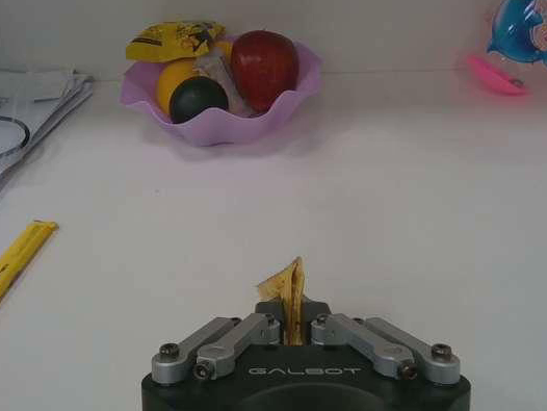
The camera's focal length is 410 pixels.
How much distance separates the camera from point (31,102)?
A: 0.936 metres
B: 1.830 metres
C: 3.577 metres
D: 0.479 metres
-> D
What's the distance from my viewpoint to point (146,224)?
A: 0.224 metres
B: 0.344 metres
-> B
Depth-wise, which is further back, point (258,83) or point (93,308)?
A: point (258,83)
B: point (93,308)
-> A
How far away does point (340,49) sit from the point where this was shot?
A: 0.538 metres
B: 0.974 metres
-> A
